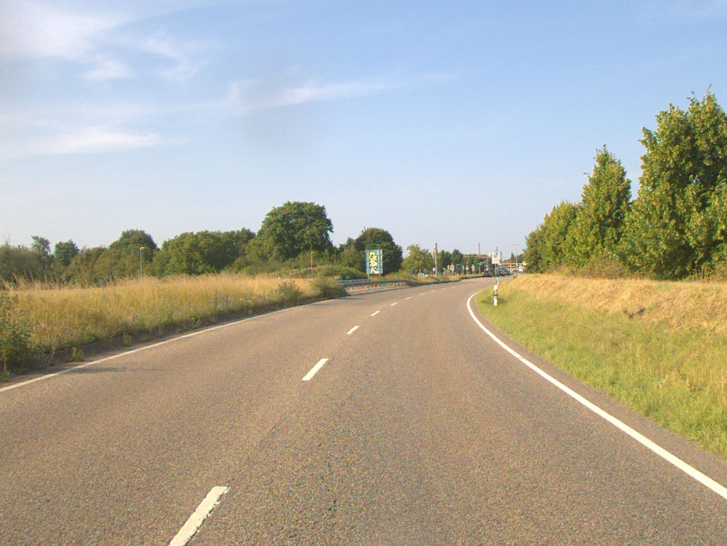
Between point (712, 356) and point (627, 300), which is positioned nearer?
point (712, 356)

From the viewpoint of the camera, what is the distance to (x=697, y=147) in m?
24.1

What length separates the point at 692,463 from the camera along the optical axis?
268 inches

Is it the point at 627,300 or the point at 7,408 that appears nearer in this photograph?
the point at 7,408

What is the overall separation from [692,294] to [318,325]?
11.7 meters

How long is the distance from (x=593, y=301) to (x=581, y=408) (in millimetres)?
11428

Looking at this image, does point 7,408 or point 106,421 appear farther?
point 7,408

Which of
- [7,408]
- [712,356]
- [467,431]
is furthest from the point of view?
[712,356]

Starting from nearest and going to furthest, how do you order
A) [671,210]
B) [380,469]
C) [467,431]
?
[380,469], [467,431], [671,210]

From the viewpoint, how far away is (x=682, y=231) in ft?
74.4

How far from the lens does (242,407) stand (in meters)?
9.56

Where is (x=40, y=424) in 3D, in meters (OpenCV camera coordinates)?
(-3.13, 1.40, 8.38)

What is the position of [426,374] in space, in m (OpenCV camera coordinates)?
(0.96, 1.47, 12.74)

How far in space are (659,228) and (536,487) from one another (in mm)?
18182

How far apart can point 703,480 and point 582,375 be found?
630 centimetres

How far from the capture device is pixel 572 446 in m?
7.43

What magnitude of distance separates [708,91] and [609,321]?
10429 millimetres

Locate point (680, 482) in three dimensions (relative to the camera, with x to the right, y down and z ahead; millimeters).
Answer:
(2387, 1498, 6189)

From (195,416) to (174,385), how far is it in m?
2.40

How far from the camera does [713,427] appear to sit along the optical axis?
304 inches

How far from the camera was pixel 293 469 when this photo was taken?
6.57m

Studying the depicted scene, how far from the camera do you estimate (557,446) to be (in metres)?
7.51

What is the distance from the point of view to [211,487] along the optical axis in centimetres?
609
